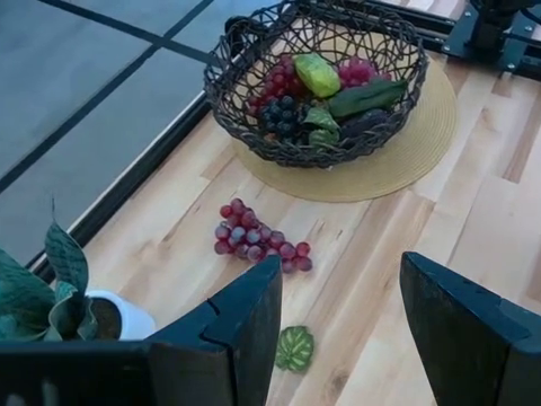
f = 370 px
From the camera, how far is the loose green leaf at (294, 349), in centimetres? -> 40.8
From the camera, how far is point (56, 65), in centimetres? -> 222.7
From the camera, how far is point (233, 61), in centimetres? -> 63.2
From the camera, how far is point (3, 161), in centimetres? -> 188.6
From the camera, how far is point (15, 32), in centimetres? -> 246.7
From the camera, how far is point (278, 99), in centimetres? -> 54.5
